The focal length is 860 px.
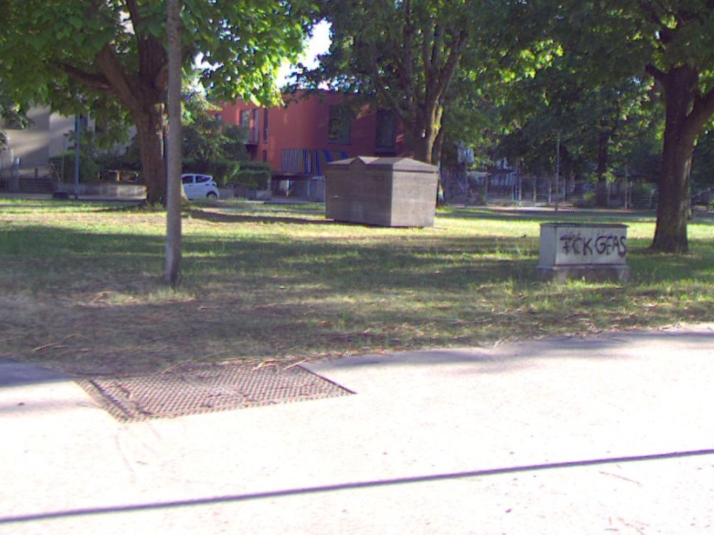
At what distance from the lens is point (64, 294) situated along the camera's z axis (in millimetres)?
7620

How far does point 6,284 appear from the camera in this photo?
8.01 metres

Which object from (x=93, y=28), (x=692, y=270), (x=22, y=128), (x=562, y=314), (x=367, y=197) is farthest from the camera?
(x=22, y=128)

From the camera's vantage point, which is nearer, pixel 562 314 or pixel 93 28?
pixel 562 314

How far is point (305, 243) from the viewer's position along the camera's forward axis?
13.5 meters

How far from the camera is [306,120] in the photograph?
68023 mm

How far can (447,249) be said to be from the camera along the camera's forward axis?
543 inches

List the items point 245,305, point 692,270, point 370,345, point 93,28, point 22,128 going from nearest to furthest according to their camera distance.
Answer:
point 370,345 < point 245,305 < point 692,270 < point 93,28 < point 22,128

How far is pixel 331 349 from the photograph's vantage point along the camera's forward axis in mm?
6782

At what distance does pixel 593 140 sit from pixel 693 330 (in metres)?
61.6

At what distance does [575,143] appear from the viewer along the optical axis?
6624cm

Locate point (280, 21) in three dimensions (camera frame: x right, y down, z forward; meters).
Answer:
(-2.04, -6.28, 22.34)

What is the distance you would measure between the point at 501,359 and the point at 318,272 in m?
3.74

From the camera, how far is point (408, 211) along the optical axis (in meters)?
21.2

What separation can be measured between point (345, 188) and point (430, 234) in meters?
5.71

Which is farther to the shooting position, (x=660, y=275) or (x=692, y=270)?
(x=692, y=270)

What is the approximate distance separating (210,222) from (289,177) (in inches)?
1837

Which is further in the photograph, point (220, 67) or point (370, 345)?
point (220, 67)

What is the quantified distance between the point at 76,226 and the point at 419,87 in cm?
2318

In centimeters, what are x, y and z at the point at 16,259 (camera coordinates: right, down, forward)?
(-377, -8, 922)

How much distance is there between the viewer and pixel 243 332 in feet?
22.3

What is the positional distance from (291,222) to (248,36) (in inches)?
209

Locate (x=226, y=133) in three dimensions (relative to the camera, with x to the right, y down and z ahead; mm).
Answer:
(-7781, -7676, 50130)
